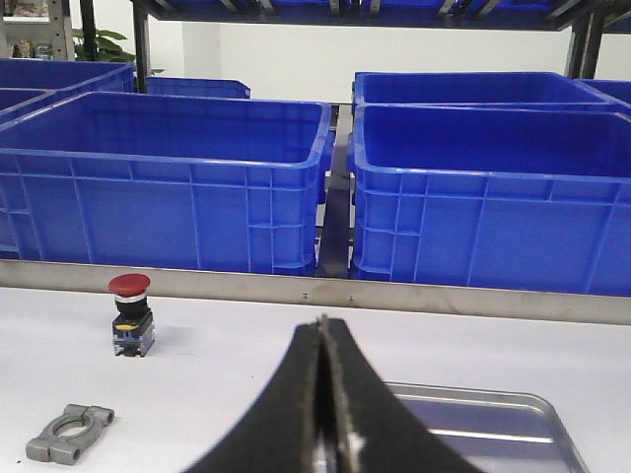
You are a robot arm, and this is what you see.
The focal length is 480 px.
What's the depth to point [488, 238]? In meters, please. Close to 0.555 m.
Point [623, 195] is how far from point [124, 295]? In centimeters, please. ~51.8 cm
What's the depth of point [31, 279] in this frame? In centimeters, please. Around 62.6 cm.
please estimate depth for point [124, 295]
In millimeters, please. The depth is 465 mm.
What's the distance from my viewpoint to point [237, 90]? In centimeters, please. About 217.1 cm.
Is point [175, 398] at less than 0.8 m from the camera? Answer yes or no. yes
